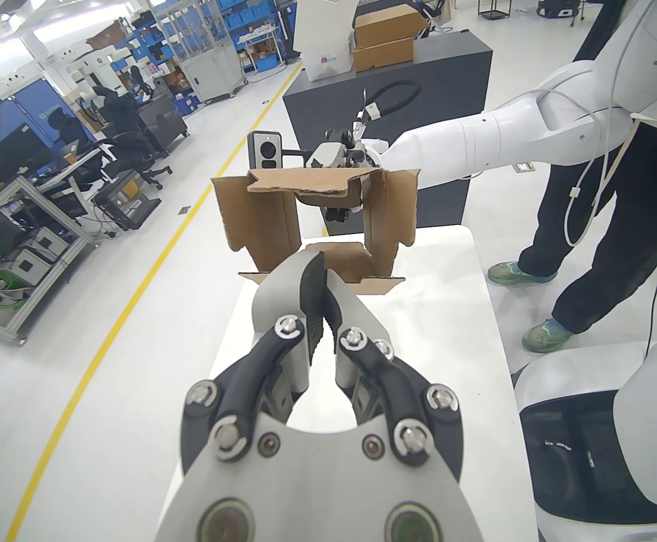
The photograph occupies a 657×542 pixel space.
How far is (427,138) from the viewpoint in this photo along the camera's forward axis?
0.364m

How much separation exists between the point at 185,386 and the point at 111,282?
1.427 m

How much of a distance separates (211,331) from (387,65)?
1.548 m

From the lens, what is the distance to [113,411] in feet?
4.280

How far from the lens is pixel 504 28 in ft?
11.185

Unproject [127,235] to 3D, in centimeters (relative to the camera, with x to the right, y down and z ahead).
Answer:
(-202.2, -40.5, 248.4)

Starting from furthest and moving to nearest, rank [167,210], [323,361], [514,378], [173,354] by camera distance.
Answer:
[167,210], [173,354], [514,378], [323,361]

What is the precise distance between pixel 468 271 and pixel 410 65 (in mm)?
744

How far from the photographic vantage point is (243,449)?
6.2cm

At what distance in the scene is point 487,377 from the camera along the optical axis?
15.88 inches

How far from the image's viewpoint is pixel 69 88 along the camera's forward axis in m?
4.829

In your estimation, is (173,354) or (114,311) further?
(114,311)

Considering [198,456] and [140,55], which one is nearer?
[198,456]

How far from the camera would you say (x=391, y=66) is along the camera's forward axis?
32.53 inches

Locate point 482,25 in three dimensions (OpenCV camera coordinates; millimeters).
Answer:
(2768, -4243, 3746)

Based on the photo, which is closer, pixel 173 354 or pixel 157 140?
pixel 173 354

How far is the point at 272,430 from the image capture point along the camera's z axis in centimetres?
6.8

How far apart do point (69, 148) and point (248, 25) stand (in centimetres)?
550.5

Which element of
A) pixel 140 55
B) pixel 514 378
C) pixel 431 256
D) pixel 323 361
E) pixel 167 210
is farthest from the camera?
pixel 140 55

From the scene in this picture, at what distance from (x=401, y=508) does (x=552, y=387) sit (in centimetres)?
89.5

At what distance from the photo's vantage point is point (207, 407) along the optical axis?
7.5cm

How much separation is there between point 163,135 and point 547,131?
15.026 ft

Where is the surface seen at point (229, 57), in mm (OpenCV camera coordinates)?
(-1857, -4443, 4765)
